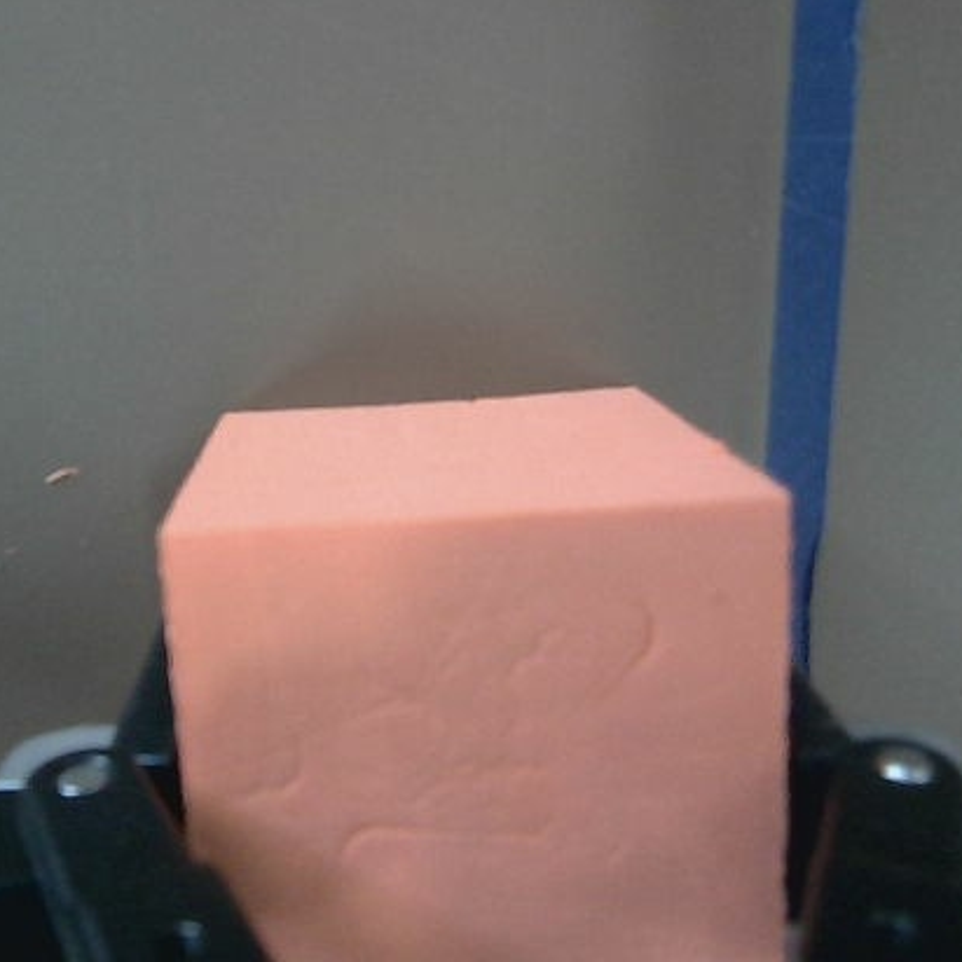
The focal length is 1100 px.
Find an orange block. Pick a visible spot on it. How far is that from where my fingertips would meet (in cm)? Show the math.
Where the fingertips would meet: at (458, 662), depth ≈ 15.9 cm
Orange block: at (478, 633), depth ≈ 10.5 cm
Ahead = object depth - fingertip depth = 10.5 - 15.9 = -5.4 cm
Right of the fingertips ≈ -0.2 cm
Down from the fingertips ≈ -1.6 cm
Total distance = √(ahead² + right² + down²) = √((-5.4)² + (-0.2)² + (-1.6)²) = 5.6 cm
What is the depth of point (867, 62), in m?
0.157
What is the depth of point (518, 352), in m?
0.163
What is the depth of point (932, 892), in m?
0.083
